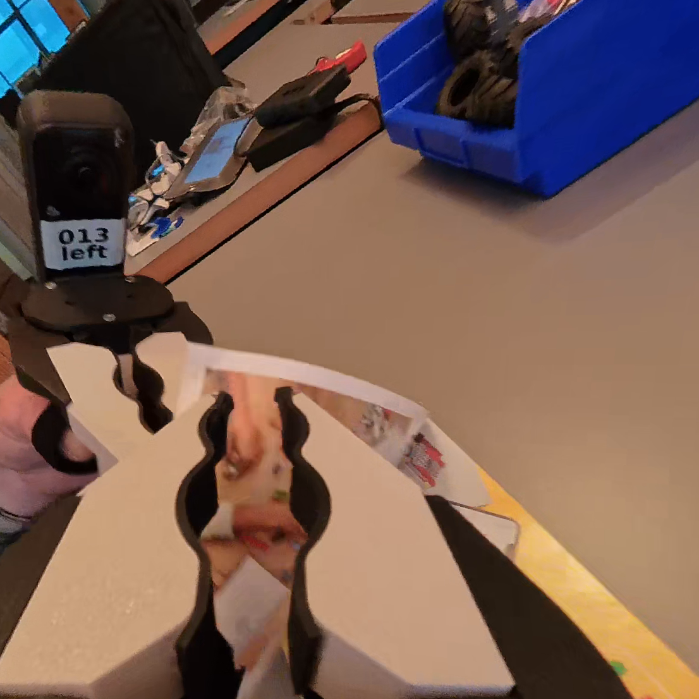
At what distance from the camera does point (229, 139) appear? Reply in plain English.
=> The camera is 0.774 meters from point (229, 139).
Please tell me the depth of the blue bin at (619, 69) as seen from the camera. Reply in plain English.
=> I'd estimate 0.373 meters.
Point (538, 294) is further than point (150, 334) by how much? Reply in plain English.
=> Point (538, 294) is farther by 0.104 meters.
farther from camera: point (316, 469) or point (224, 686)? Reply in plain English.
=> The farther one is point (224, 686).
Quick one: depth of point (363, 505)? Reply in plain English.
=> It's roughly 0.090 meters from the lens.
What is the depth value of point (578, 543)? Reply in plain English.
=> The depth is 0.214 meters.
